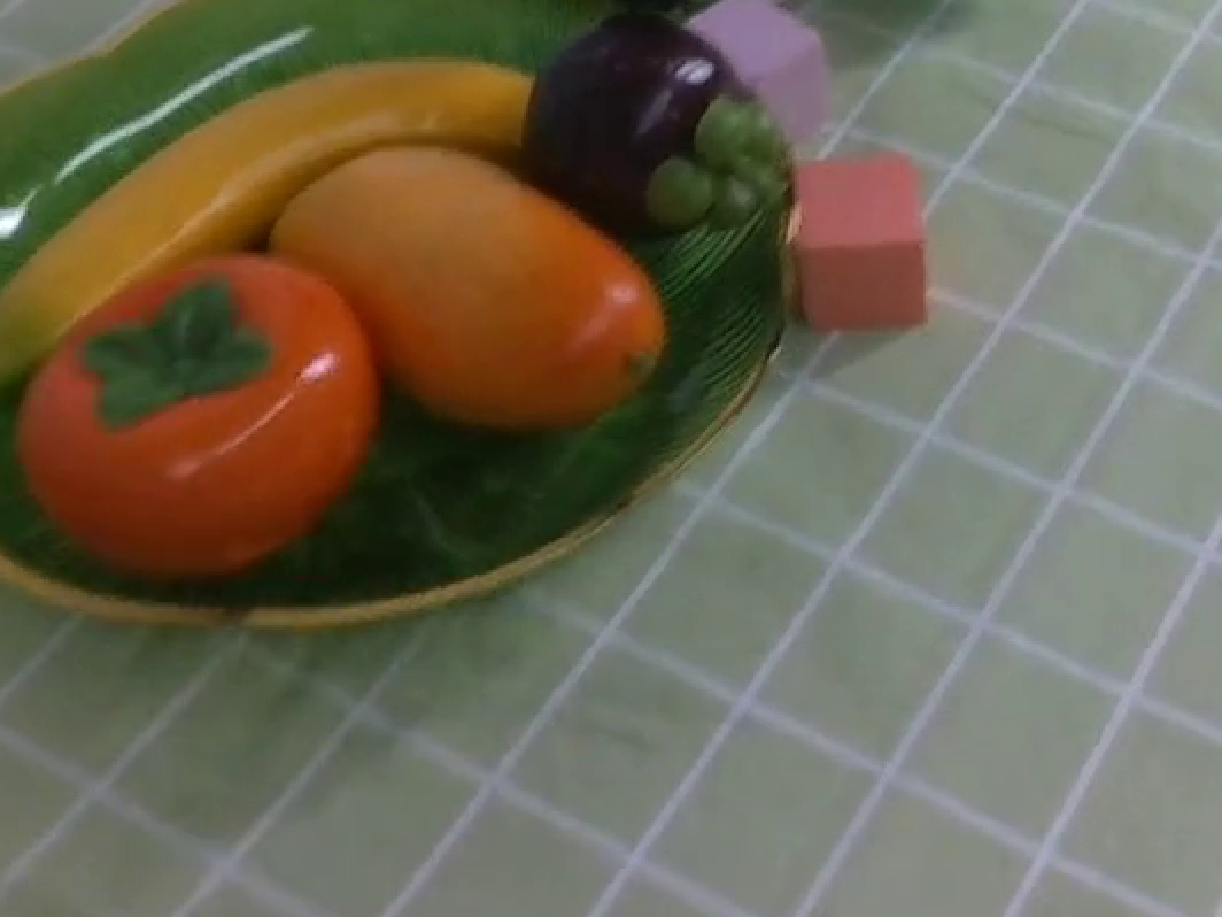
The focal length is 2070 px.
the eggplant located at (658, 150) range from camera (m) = 0.541
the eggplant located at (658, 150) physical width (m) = 0.056
